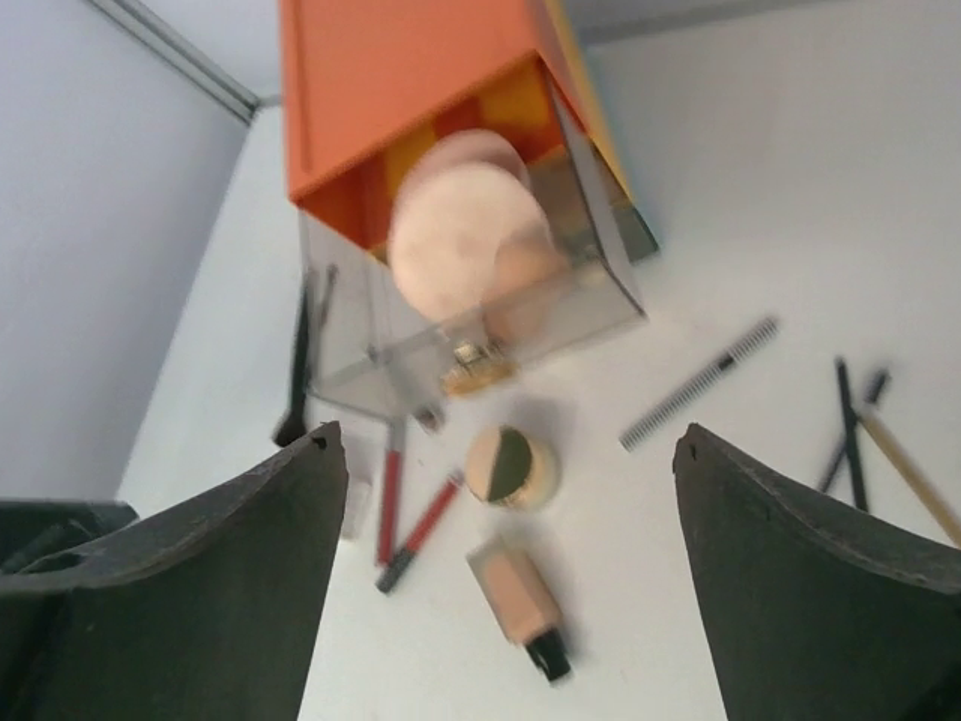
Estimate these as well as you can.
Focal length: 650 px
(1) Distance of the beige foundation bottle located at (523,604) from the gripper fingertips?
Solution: Right now, the beige foundation bottle located at (523,604) is 0.303 m from the gripper tips.
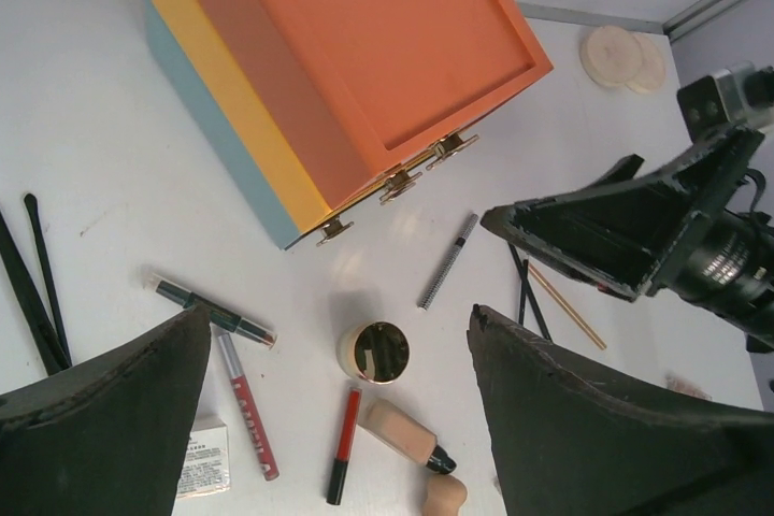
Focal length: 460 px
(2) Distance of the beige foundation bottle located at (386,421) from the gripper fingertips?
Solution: Right now, the beige foundation bottle located at (386,421) is 0.305 m from the gripper tips.
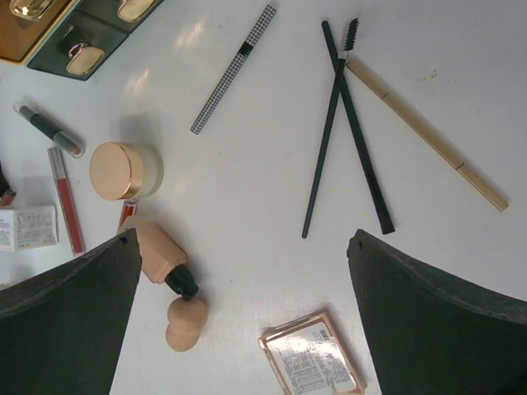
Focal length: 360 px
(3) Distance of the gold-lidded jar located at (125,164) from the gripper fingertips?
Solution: Right now, the gold-lidded jar located at (125,164) is 0.216 m from the gripper tips.
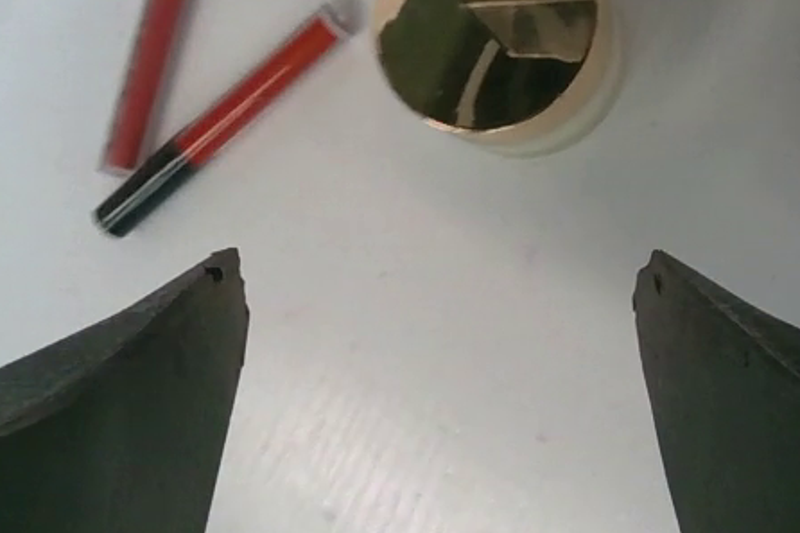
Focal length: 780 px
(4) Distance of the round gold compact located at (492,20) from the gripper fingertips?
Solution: Right now, the round gold compact located at (492,20) is 0.060 m from the gripper tips.
